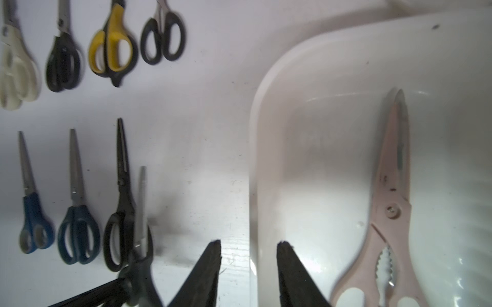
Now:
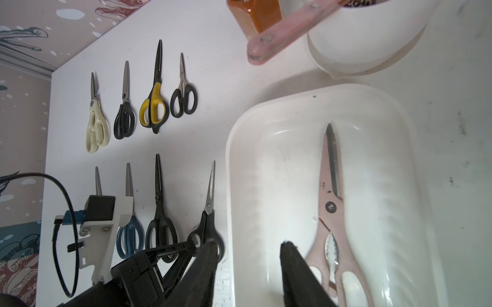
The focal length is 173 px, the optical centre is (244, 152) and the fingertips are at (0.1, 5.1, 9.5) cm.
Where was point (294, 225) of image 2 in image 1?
[328, 231]
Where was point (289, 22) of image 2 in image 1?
out of view
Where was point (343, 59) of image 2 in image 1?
out of view
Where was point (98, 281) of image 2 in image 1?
out of view
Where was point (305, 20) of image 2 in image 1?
out of view
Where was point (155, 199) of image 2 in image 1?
[118, 184]
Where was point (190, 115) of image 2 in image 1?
[174, 62]
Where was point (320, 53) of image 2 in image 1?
out of view
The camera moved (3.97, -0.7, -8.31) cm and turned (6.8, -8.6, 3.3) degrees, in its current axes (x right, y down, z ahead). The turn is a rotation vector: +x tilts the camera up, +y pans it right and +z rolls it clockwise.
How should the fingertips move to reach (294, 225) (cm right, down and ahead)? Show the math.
Same point in image 1: (328, 231)
Lens distortion: small
Corrected for the turn = (328, 231) rotated by (-6.8, 8.6, -3.3) degrees = (376, 260)
Disparity in x = 376 - 294 = 82 px
Pixels from centre = 376 - 244 = 132 px
Depth = (focal length × move right - pixels from centre × move ahead) / disparity = (173 × 3.97 - 132 × (-8.31)) / 82 = (686.81 - (-1096.92)) / 82 = 1783.73 / 82 = 21.8 cm
Right of the camera ≈ 6.3 cm
Down from the camera ≈ 8.6 cm
From the fingertips = (right, down, depth) - fingertips = (6.3, 8.6, 21.8) - (0.1, 5.1, 9.5) = (6.2, 3.5, 12.3) cm
Between the fingers? no
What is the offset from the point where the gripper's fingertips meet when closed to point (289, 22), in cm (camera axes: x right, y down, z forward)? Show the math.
Same point in image 1: out of view, so can't triangulate
Depth ≈ 10.7 cm
Right of the camera ≈ 2.8 cm
Down from the camera ≈ -7.5 cm
From the fingertips = (right, down, depth) - fingertips = (2.8, -7.5, 10.7) - (0.1, 5.1, 9.5) = (2.7, -12.6, 1.2) cm
Between the fingers? no
